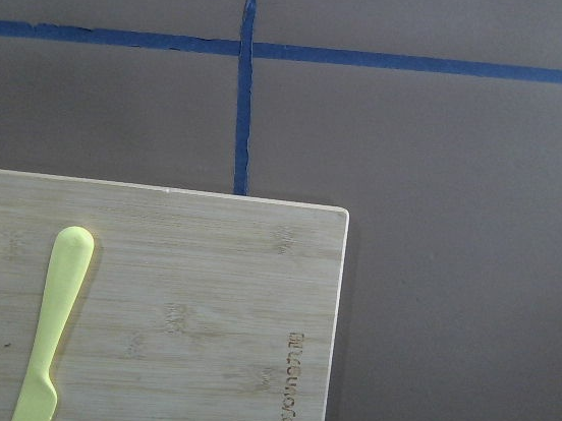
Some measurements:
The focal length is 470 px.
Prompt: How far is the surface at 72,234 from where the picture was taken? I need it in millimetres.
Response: Depth: 286 millimetres.

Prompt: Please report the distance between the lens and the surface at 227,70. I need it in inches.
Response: Roughly 12.3 inches from the viewpoint.

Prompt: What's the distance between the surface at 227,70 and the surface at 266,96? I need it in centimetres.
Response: Roughly 3.0 centimetres in a straight line.

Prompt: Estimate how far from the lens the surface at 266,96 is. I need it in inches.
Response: Looks like 12.5 inches.

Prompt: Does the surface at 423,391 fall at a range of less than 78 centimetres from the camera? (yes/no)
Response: yes

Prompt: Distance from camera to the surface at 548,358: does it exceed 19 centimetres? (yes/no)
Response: yes

